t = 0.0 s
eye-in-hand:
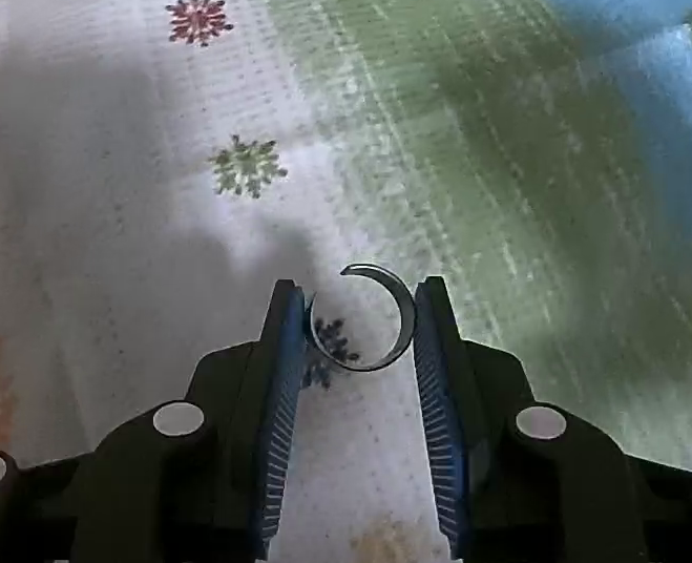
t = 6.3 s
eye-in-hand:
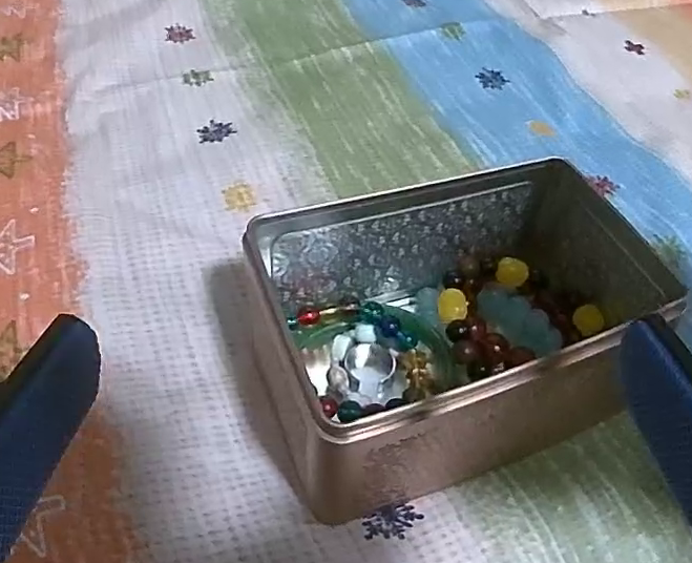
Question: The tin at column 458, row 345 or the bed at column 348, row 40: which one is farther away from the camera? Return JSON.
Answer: {"answer": "bed"}

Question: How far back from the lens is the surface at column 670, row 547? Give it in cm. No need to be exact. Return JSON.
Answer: {"answer_cm": 22}

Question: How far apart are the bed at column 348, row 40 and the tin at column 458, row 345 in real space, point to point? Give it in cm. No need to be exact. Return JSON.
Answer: {"answer_cm": 27}

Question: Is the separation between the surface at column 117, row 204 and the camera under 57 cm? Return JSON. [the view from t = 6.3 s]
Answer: {"answer": true}

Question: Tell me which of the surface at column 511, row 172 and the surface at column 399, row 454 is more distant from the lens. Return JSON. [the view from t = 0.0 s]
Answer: {"answer": "surface at column 511, row 172"}

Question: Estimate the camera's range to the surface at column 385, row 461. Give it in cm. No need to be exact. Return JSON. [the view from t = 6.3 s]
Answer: {"answer_cm": 20}

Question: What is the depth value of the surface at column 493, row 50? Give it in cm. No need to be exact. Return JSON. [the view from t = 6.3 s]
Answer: {"answer_cm": 44}

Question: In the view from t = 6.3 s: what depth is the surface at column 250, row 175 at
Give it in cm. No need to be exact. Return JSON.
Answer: {"answer_cm": 34}

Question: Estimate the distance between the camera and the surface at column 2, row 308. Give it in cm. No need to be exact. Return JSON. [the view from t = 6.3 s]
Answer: {"answer_cm": 27}

